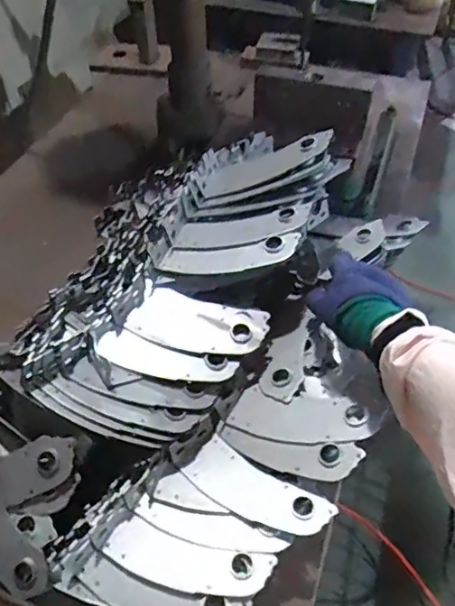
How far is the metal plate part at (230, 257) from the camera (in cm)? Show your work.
Edges: (156, 268), (297, 248)
Physical size ≈ 17.9 cm
Size in pixels = √((297 − 156)² + (268 − 248)²) = 142 px
Focal length ≈ 550 px
Depth = focal length × physical size / size in pixels = 550 × 17.9 / 142 = 69.3 cm
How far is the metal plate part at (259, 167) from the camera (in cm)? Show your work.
Edges: (200, 190), (330, 141)
Physical size ≈ 19.4 cm
Size in pixels = √((330 − 200)² + (190 − 141)²) = 139 px
Depth = focal length × physical size / size in pixels = 550 × 19.4 / 139 = 76.8 cm
